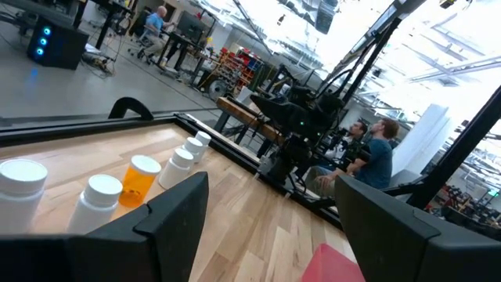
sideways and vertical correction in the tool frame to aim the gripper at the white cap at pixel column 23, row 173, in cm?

22.2 cm to the left and 5.1 cm down.

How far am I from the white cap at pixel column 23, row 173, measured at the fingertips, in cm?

25.4 cm.

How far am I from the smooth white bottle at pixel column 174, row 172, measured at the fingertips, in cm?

37.5 cm.

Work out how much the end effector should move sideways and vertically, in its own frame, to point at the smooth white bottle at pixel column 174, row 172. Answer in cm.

14.9 cm to the left and 14.9 cm down.

